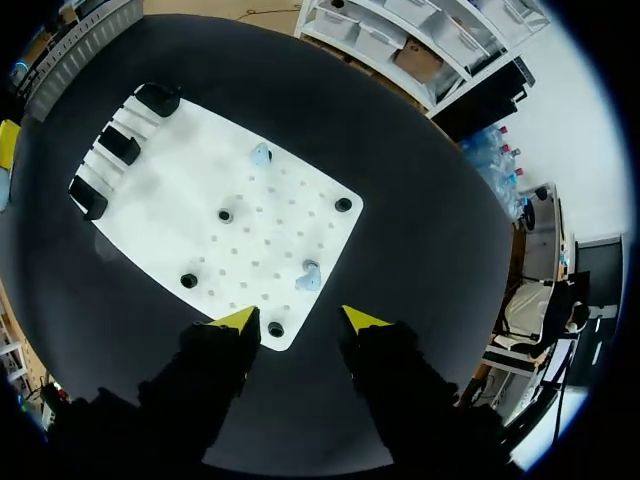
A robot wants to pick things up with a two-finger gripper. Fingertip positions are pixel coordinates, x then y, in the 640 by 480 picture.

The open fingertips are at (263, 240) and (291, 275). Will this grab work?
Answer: No

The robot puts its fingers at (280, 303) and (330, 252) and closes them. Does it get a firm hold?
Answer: Yes

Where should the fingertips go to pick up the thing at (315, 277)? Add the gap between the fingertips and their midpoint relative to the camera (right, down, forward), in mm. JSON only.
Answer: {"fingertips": [[291, 259], [317, 293]], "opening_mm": 35, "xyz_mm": [-2, 35, 165]}

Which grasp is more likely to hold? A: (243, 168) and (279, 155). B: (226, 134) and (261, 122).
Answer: A

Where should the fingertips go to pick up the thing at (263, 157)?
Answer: [[256, 142], [270, 176]]

